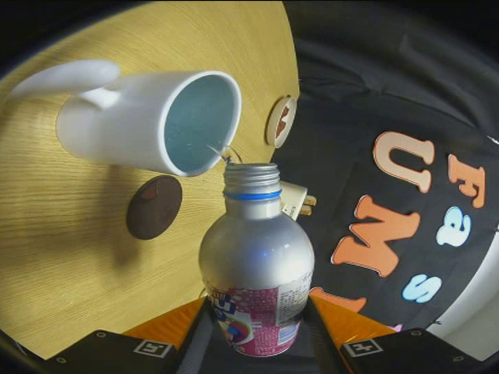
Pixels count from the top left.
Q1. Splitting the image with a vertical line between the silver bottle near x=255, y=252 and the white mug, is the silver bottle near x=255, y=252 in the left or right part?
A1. right

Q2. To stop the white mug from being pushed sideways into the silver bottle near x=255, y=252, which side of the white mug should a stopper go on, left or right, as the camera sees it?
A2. right

